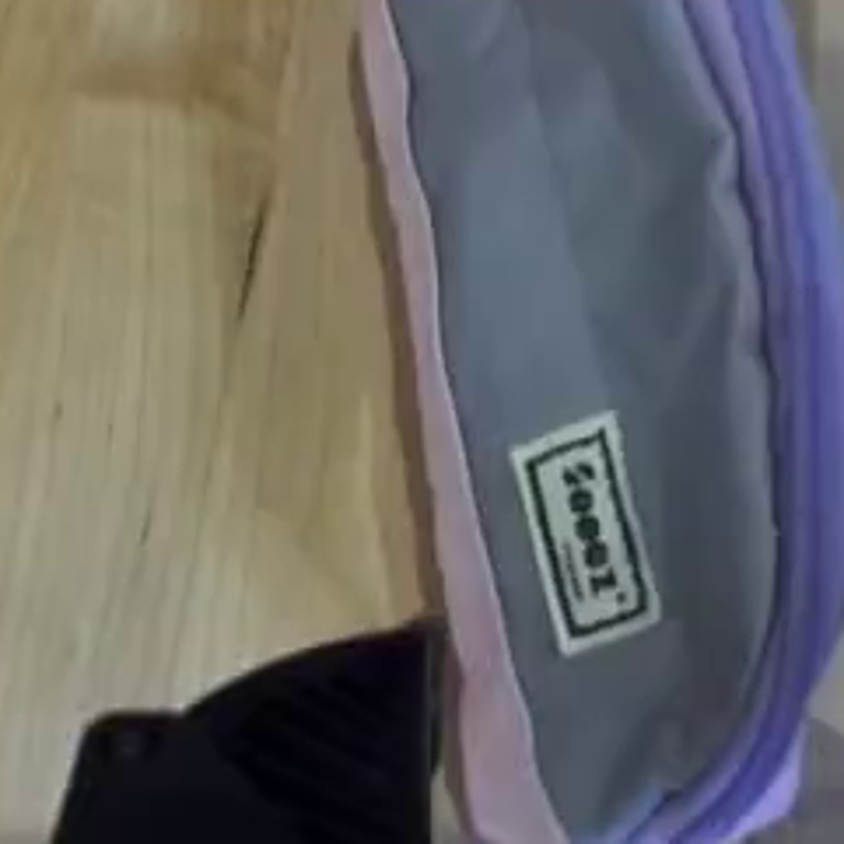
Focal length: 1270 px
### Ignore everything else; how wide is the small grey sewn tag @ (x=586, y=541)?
Roughly 0.019 metres

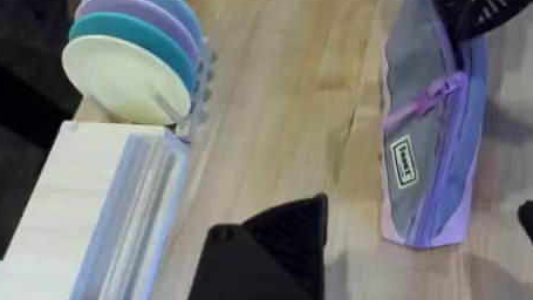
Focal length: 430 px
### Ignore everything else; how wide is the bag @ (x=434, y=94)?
Roughly 0.080 metres

